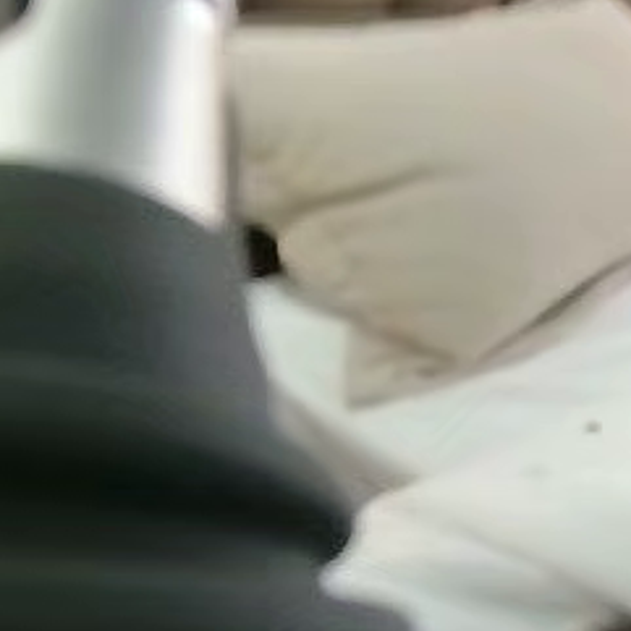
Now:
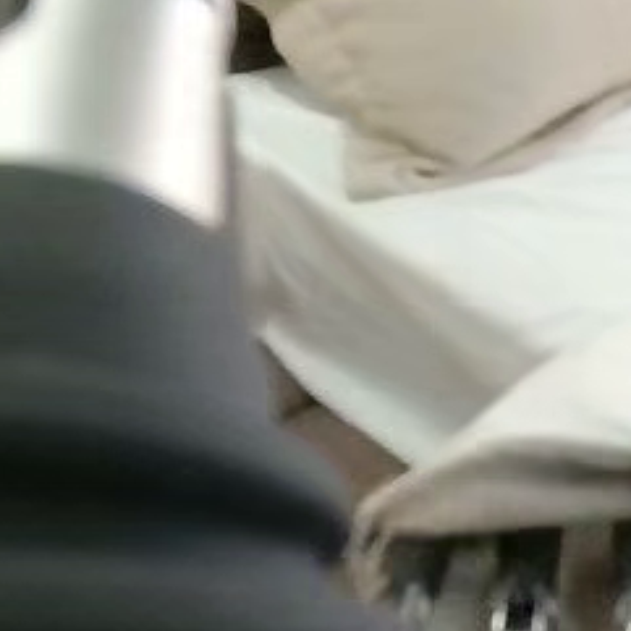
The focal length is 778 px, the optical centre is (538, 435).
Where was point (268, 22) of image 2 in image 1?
[274, 238]
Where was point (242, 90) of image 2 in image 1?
[253, 289]
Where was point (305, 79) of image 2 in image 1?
[310, 287]
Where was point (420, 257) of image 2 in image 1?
[419, 462]
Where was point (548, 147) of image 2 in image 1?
[551, 330]
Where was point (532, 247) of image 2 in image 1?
[533, 443]
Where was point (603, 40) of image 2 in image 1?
[601, 221]
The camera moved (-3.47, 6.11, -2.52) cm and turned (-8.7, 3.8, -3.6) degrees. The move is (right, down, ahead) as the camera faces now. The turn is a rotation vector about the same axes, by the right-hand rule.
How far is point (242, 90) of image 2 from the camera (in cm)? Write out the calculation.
Match in image 1: (253, 289)
Lens distortion: small
Without the rotation = (253, 289) rotated by (8.7, -3.8, 3.6) degrees = (193, 135)
Disparity in x = 193 - 242 = -49 px
Pixels from centre = 193 - 538 = -345 px
Depth = (focal length · move right - pixels from centre · move ahead) / disparity = (778 · (-3.47) - (-345) · (-2.52)) / (-49) = (-2699.66 - 869.4) / (-49) = -3569.06 / (-49) = 72.8 cm
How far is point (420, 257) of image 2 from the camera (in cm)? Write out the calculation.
Match in image 1: (419, 462)
Lens distortion: small
Without the rotation = (419, 462) rotated by (8.7, -3.8, 3.6) degrees = (367, 334)
Disparity in y = 334 - 257 = 77 px
Pixels from centre = 334 - 435 = -101 px
Depth = (focal length · move down - pixels from centre · move ahead) / disparity = (778 · 6.11 - (-101) · (-2.52)) / 77 = (4753.58 - 254.52) / 77 = 4499.06 / 77 = 58.4 cm
